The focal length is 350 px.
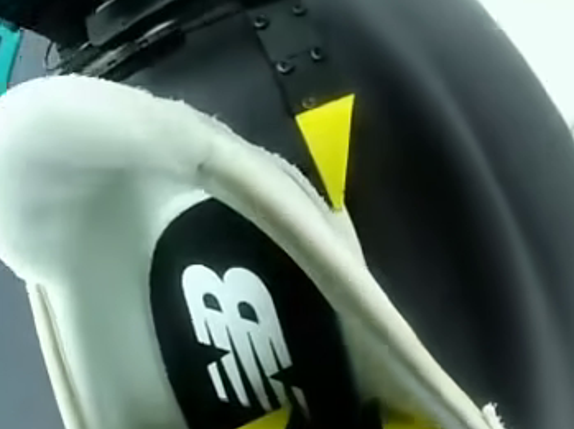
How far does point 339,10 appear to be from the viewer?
0.169m

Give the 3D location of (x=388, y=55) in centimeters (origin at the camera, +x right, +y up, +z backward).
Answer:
(4.7, 8.2, -15.6)

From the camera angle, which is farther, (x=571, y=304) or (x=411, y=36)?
(x=411, y=36)

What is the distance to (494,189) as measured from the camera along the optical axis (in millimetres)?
131

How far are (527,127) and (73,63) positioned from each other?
205mm

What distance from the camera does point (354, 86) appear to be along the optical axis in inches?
6.09

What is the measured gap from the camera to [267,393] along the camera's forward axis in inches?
4.05

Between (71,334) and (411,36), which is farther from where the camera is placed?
(411,36)

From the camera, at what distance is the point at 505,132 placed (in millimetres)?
136

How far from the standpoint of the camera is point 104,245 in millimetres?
103

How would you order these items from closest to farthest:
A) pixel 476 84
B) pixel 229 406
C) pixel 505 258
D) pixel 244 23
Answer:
pixel 229 406, pixel 505 258, pixel 476 84, pixel 244 23

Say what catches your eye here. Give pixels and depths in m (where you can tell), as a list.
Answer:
- black insole (229, 334): 0.106 m
- white collar (91, 186)

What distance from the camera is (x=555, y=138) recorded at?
0.427ft

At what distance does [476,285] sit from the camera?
0.403ft

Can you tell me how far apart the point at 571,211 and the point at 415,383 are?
0.380 feet

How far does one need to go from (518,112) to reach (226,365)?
0.169 meters

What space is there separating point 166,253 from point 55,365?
5.8cm

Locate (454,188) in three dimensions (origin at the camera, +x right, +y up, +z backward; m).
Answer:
(0.069, 0.013, -0.134)
